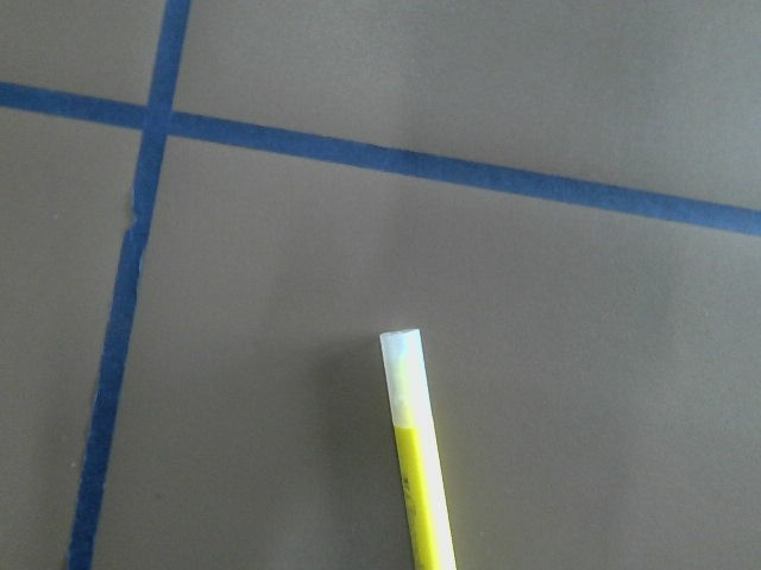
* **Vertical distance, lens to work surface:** 22 cm
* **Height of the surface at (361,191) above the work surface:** 0 cm
